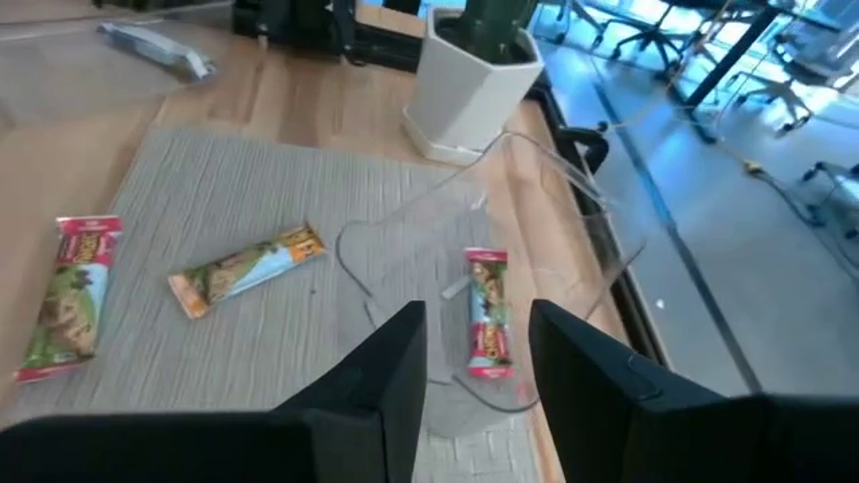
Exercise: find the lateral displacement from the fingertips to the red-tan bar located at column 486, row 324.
Roughly 3.3 centimetres to the right.
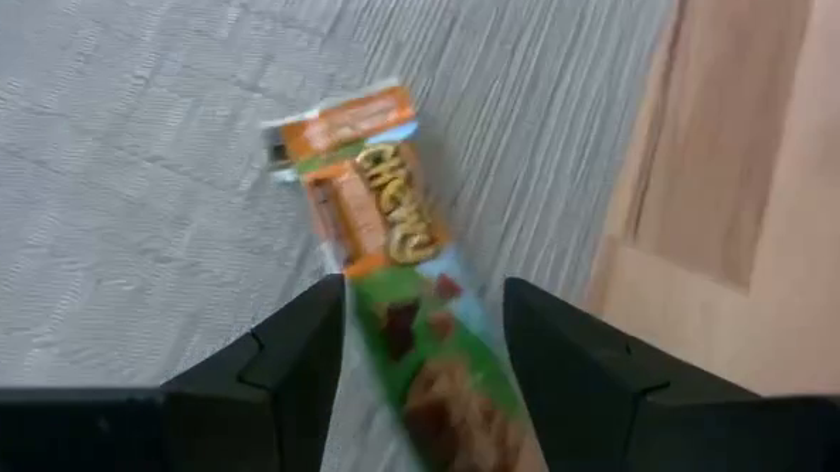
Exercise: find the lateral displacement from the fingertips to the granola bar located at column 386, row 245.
Roughly 1.1 centimetres to the left.
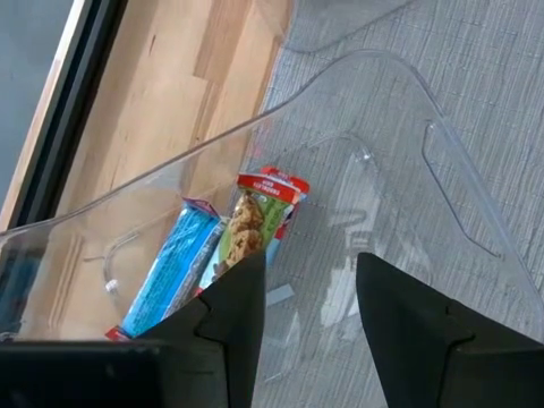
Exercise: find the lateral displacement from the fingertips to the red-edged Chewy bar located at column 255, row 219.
Roughly 2.9 centimetres to the left.
